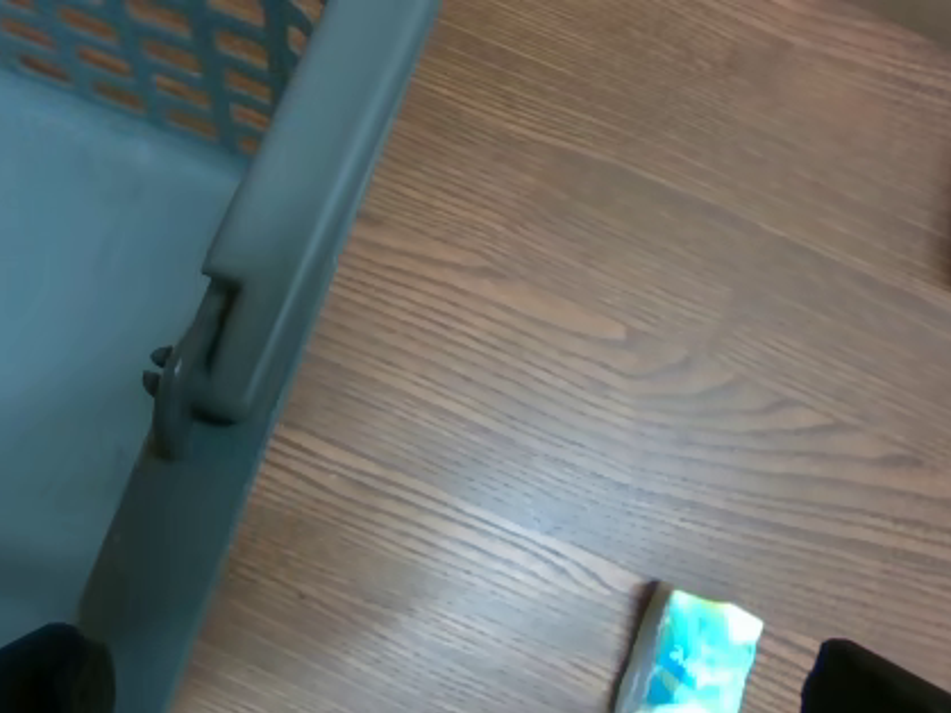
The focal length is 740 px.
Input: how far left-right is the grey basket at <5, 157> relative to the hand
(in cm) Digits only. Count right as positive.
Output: -23.0
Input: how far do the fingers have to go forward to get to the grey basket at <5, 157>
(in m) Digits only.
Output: 0.326
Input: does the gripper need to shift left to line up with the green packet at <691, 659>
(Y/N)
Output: N
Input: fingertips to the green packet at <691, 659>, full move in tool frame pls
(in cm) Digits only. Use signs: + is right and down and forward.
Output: [11.6, 18.9, 19.3]
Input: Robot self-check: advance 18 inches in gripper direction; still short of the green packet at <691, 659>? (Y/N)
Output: N
